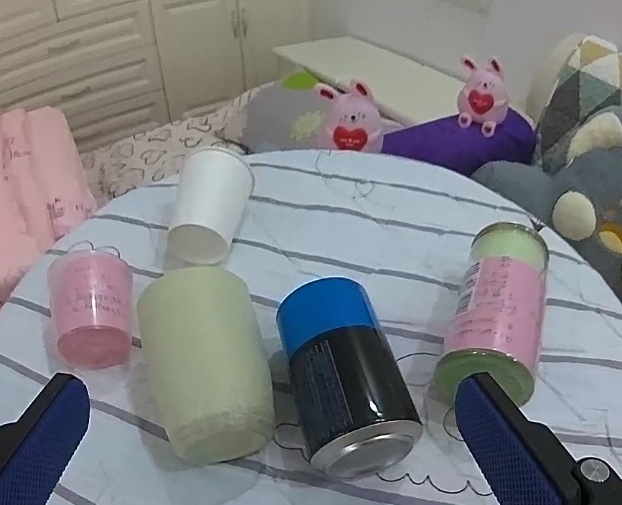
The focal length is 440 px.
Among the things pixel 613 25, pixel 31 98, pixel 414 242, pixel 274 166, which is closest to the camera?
pixel 414 242

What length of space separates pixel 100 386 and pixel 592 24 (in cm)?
128.9

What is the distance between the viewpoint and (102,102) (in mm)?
1721

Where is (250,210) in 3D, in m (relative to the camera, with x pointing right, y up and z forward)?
(-0.060, 0.041, 0.430)

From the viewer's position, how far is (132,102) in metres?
1.802

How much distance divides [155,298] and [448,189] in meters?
0.333

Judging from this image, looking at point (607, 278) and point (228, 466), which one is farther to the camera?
point (607, 278)

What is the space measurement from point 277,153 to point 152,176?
0.924 meters

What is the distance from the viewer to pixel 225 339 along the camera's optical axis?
0.808 feet

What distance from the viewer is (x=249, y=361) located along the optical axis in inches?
9.66

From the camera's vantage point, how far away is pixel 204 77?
1915 millimetres

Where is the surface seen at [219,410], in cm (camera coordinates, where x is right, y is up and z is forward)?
(-4.6, -8.2, 21.6)

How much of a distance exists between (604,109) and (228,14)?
1.642 metres

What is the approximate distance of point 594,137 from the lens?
738 mm

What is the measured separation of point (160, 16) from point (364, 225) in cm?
172.3

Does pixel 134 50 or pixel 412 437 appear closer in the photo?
pixel 412 437

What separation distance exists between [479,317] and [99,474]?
256mm

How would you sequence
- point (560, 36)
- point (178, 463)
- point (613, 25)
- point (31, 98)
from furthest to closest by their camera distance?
point (31, 98) → point (560, 36) → point (613, 25) → point (178, 463)

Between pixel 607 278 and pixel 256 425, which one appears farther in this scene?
pixel 607 278

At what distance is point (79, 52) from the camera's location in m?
1.542

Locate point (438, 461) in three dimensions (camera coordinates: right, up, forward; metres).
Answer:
(0.081, -0.129, 0.245)

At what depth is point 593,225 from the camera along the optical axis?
27.81 inches

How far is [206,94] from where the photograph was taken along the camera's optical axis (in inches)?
77.75
